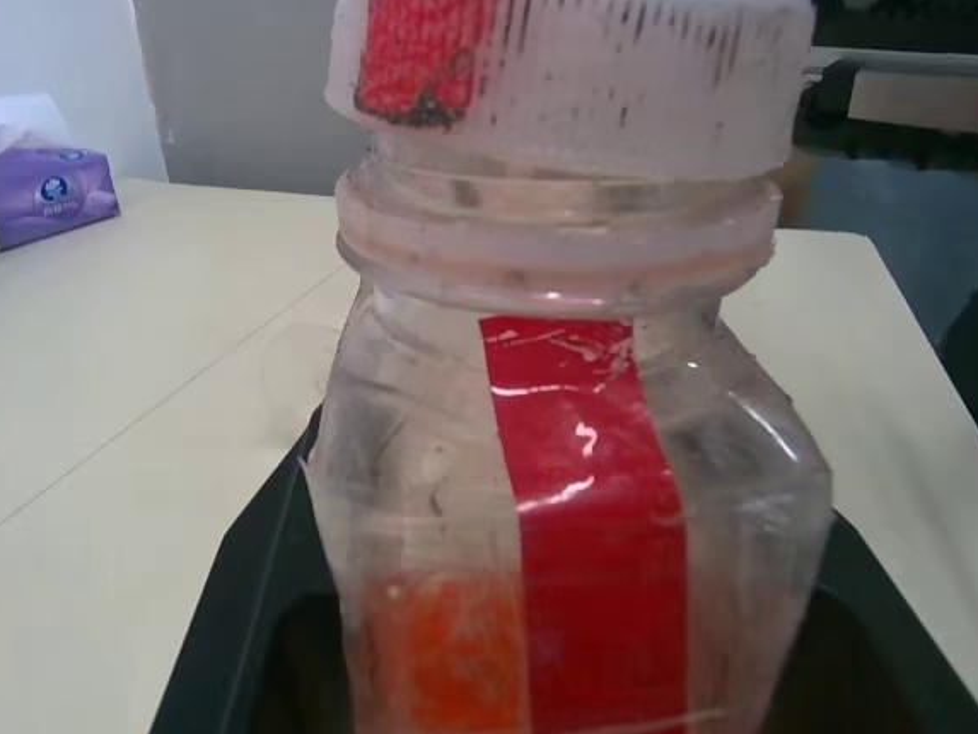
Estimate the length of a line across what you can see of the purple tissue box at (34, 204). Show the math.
Real span ≈ 8.0 cm
Opposite edges: (19, 149), (43, 238)
Span in the image = √((43 - 19)² + (238 - 149)²) = 92 px
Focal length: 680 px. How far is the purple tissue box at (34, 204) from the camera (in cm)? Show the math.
Depth = focal length × real span / span in the image = 680 × 8.0 / 92 = 59.1 cm
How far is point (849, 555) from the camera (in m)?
0.066
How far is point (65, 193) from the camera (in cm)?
59.6
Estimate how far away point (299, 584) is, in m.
0.060
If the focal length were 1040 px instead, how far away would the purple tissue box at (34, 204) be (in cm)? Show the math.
Depth = focal length × real span / span in the image = 1040 × 8.0 / 92 = 90.4 cm
